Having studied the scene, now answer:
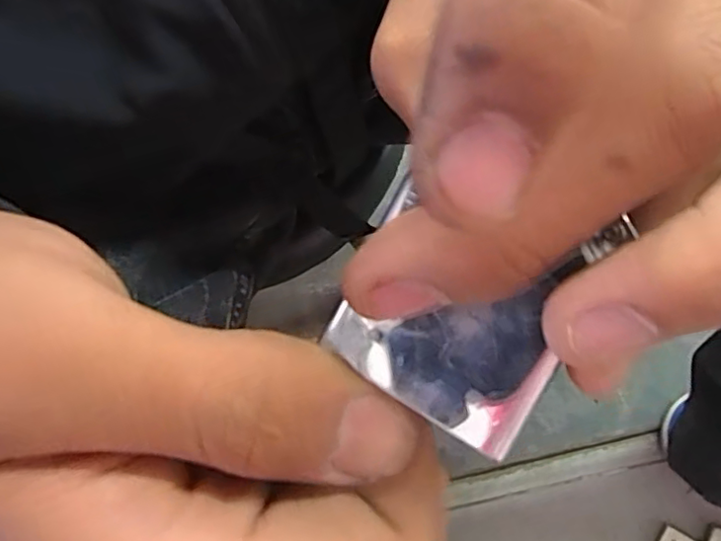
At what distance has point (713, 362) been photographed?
42.4 cm

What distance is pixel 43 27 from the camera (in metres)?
0.178

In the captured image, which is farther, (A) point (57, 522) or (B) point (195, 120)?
(B) point (195, 120)

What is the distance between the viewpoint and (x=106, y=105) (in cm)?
19.2

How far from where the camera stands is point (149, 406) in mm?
82

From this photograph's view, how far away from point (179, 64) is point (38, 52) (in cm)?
3.9

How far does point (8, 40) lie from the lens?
0.175 meters

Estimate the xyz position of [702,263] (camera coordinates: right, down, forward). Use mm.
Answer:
(41, -1, 71)

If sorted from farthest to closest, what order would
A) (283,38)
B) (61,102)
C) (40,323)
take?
(283,38)
(61,102)
(40,323)

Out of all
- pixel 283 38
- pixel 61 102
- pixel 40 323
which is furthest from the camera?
pixel 283 38

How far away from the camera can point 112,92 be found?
0.191 metres

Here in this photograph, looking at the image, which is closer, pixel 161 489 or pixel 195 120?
pixel 161 489

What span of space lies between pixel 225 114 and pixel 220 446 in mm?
154

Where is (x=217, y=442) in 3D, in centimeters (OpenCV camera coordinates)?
(-2.0, 2.4, 8.6)

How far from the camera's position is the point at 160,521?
0.283ft

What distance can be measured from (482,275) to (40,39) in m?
0.161

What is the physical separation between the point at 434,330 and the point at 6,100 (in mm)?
151

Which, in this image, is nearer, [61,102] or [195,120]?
[61,102]

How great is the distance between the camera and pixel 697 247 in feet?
0.234

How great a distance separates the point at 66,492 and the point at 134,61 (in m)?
0.146

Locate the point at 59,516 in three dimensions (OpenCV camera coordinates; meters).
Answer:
(-0.039, 0.032, 0.082)

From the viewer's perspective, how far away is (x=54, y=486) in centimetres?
8.4

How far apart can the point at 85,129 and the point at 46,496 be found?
0.452 feet
